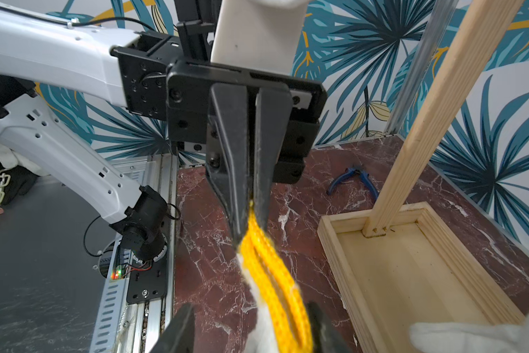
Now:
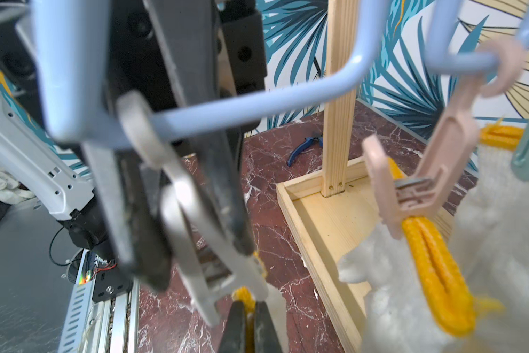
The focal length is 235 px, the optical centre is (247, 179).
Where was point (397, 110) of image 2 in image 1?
[440, 157]
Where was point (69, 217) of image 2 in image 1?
[123, 216]
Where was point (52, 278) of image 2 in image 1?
[82, 267]
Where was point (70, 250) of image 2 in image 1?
[101, 239]
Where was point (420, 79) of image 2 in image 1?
[474, 135]
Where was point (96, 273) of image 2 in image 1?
[130, 272]
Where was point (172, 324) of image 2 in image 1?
[207, 343]
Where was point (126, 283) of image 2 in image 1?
[160, 289]
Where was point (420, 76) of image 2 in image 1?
[475, 132]
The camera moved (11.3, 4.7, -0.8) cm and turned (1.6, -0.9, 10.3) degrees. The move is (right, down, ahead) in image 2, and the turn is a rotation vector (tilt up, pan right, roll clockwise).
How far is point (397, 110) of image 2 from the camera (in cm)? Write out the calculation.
In image 1: (440, 157)
Lens distortion: small
With the camera's turn undone = (440, 157) rotated by (-1.6, 0.9, -10.3) degrees = (439, 129)
Shift in x = 439 - 397 = 42 px
Pixels from centre = 439 - 247 = 192 px
Depth = (focal length × move right - pixels from centre × move ahead) / shift = (235 × 11.3 - 192 × (-0.8)) / 42 = (2655.5 - (-153.6)) / 42 = 2809.1 / 42 = 66.9 cm
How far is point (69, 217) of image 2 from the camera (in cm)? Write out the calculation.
In image 1: (123, 216)
Lens distortion: small
With the camera's turn undone = (123, 216) rotated by (-1.6, 0.9, -10.3) degrees = (136, 244)
Shift in x = 136 - 69 = 67 px
Pixels from centre = 136 - 247 = -111 px
Depth = (focal length × move right - pixels from centre × move ahead) / shift = (235 × 11.3 - (-111) × (-0.8)) / 67 = (2655.5 - 88.8) / 67 = 2566.7 / 67 = 38.3 cm
